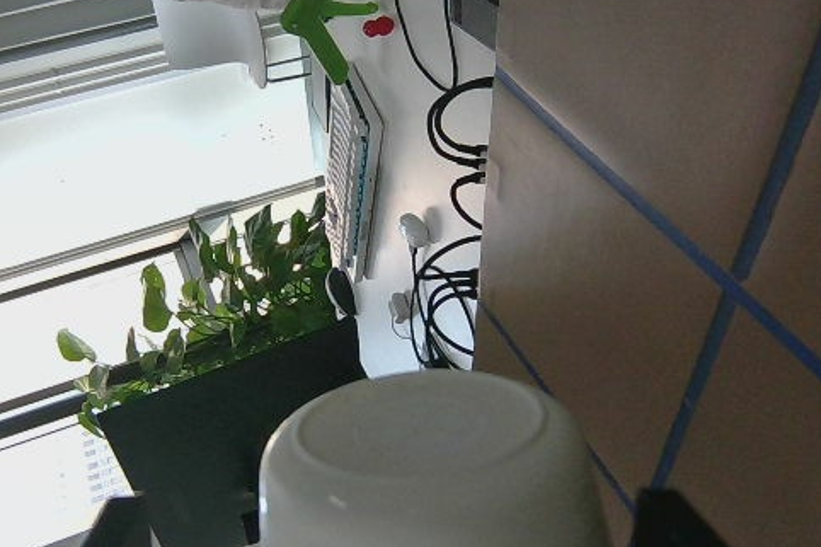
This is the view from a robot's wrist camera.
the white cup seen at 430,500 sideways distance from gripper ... 0.003m to the right
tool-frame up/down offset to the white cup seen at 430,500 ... 0.022m up
